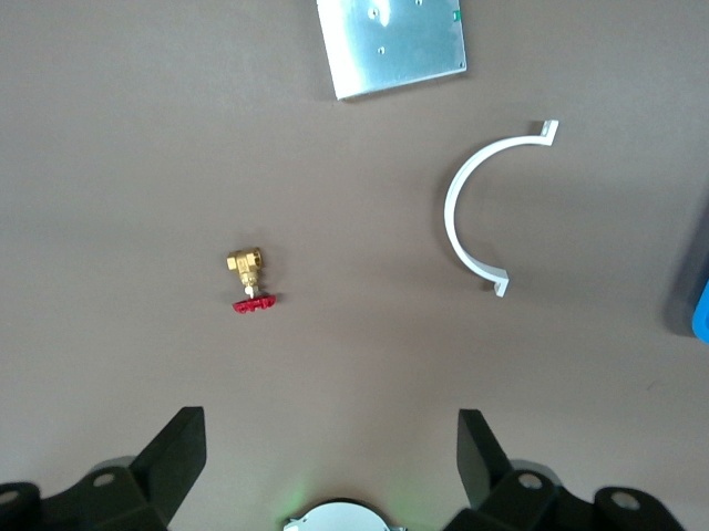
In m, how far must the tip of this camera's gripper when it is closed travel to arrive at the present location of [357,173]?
0.369

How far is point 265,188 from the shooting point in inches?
19.72

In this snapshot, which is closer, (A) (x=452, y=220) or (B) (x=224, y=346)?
(A) (x=452, y=220)

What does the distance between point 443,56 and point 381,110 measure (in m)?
0.085

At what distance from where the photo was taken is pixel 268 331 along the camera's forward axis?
0.563m

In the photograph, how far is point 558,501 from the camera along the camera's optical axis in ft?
0.328

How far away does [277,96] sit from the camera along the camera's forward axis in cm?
46.7

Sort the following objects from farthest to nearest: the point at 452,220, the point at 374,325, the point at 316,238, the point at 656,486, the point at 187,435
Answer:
the point at 656,486
the point at 374,325
the point at 316,238
the point at 452,220
the point at 187,435

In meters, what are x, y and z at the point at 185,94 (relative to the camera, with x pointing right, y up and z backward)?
(-0.190, 0.194, -0.470)

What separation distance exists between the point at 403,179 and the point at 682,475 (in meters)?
0.582

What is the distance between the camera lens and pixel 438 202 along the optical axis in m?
0.496

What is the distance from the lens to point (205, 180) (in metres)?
0.501

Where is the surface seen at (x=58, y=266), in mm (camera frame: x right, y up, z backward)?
(-383, 5, -544)

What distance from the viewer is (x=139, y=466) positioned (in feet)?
0.380

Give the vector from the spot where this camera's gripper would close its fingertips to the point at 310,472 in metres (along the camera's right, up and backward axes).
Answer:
(-0.060, -0.241, -0.474)

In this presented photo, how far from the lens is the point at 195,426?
14.4cm

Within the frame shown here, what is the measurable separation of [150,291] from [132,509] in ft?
1.682

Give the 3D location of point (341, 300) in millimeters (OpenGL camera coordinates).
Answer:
(-21, -38, -543)

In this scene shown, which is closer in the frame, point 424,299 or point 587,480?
point 424,299

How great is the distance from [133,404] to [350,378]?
1.038 feet

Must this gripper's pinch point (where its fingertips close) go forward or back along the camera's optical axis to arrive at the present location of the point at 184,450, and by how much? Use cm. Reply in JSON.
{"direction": "back", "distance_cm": 3.0}

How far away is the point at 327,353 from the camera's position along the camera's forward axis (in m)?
0.569

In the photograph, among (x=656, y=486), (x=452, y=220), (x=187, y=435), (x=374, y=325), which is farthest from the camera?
(x=656, y=486)

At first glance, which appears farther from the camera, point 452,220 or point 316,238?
point 316,238

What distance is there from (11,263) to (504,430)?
69.1 centimetres

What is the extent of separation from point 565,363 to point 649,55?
1.193 feet

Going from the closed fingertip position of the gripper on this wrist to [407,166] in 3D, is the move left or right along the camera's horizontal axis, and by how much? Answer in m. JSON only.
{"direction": "right", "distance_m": 0.066}
